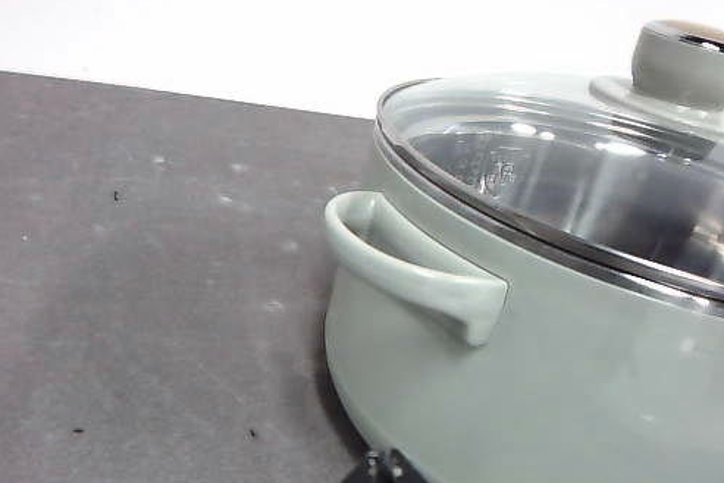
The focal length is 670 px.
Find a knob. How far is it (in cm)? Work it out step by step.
Position in the image: (693, 65)
Opposite edges: (682, 104), (704, 26)
Size in pixels = √((704 − 682)² + (104 − 26)²) = 81 px
Actual size ≈ 3.2 cm
Distance = focal length × actual size / size in pixels = 670 × 3.2 / 81 = 26.5 cm
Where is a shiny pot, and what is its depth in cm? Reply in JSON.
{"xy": [586, 310], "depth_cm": 20.4}
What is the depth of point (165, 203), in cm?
48.8
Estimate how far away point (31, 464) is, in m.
0.272
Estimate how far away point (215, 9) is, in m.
0.677
